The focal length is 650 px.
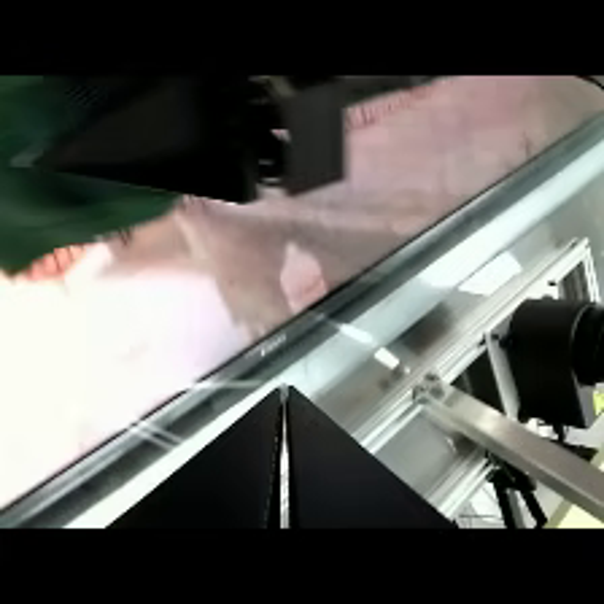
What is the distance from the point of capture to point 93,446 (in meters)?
0.449

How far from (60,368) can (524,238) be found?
1.806 feet

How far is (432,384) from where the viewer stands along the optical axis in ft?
2.011

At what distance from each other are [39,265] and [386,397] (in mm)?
341

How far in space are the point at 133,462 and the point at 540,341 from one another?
0.436 m

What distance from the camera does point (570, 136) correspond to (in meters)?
0.822

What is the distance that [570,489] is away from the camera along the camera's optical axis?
0.432 meters

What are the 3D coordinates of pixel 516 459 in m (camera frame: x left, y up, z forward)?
(-0.175, -0.110, 0.483)

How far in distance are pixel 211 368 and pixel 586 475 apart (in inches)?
10.98

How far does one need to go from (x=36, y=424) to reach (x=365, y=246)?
0.331 meters

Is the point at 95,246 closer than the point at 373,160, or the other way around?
the point at 95,246

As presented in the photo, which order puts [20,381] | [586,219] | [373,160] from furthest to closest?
[586,219], [373,160], [20,381]

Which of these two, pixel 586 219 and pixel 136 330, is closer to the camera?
pixel 136 330

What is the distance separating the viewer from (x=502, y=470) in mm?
707

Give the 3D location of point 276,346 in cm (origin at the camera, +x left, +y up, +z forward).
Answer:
(0.4, -2.8, 54.3)

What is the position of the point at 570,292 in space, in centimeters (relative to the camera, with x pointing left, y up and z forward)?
(-35.9, 2.5, 80.6)

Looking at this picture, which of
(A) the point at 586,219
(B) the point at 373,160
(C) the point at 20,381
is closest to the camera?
(C) the point at 20,381

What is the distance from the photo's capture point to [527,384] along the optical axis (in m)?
0.706

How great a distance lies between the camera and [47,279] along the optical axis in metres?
0.420

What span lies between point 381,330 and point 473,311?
0.490 feet

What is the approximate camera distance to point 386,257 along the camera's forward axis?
0.628m

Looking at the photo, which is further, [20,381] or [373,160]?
[373,160]

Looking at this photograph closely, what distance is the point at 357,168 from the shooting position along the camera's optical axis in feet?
1.957
